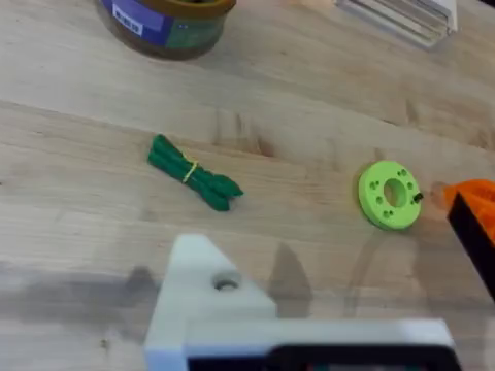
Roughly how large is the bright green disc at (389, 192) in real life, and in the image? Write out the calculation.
Real span ≈ 8.7 cm
Opposite edges: (389, 161), (389, 228)
Span in pixels = 228 - 161 = 67 px
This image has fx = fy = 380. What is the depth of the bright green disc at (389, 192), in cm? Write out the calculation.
Distance from the camera = focal length · real span / span in pixels = 380 · 8.7 / 67 = 49.3 cm
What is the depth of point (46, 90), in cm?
35.1
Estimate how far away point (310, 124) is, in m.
0.469
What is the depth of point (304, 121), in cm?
46.7
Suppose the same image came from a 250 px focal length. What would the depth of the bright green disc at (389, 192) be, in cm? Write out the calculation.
Distance from the camera = focal length · real span / span in pixels = 250 · 8.7 / 67 = 32.5 cm
